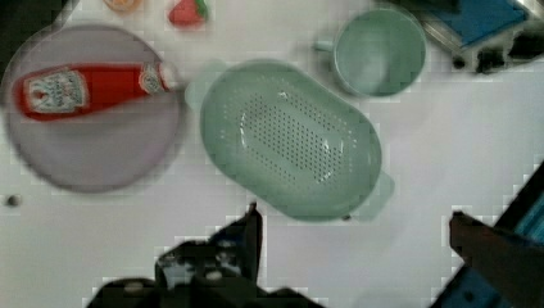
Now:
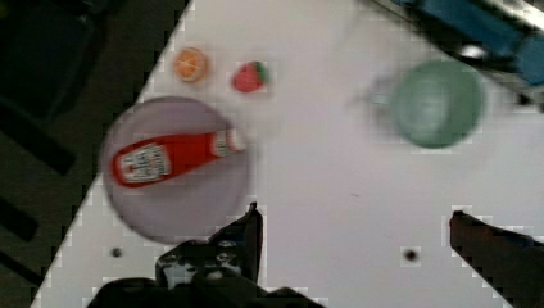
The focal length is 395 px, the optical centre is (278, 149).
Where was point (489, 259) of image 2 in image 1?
on the gripper
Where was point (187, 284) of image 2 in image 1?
on the gripper
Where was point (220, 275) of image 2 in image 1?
on the gripper
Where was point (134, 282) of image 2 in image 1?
on the gripper
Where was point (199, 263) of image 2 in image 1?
on the gripper
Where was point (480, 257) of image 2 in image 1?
on the gripper
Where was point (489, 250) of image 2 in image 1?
on the gripper
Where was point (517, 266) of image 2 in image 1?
on the gripper
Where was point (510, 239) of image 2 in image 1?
on the gripper
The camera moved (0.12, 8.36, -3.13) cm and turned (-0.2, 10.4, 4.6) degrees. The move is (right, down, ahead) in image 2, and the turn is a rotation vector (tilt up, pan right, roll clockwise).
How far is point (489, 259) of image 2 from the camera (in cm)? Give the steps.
Match in image 1: it moves with the camera, so can't triangulate
Estimated depth ≈ 14.2 cm
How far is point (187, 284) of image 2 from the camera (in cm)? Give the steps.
Match in image 1: it moves with the camera, so can't triangulate
Estimated depth ≈ 10.5 cm
